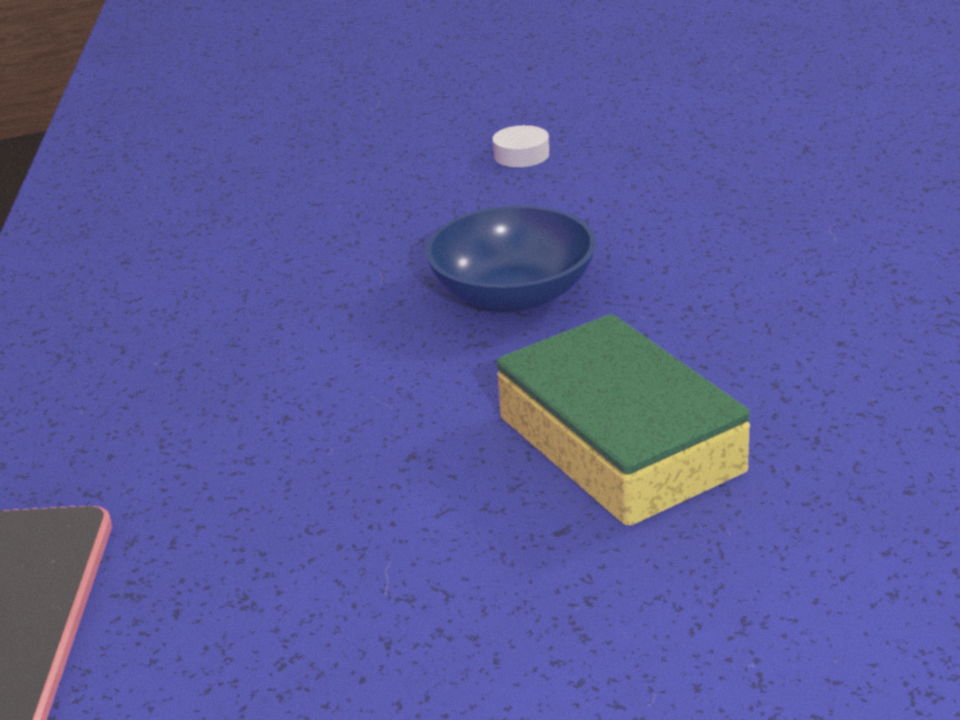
- is the camera less than 40 centimetres away from the sponge at (x=623, y=417)
- no
- How far away from the viewer does the cap at (x=521, y=146) sit? Answer in cm.
- 91.0 centimetres
- Tell me how far into the scene the bowl at (x=511, y=255) sits, measured from the camera. Answer in cm.
- 80.6 centimetres
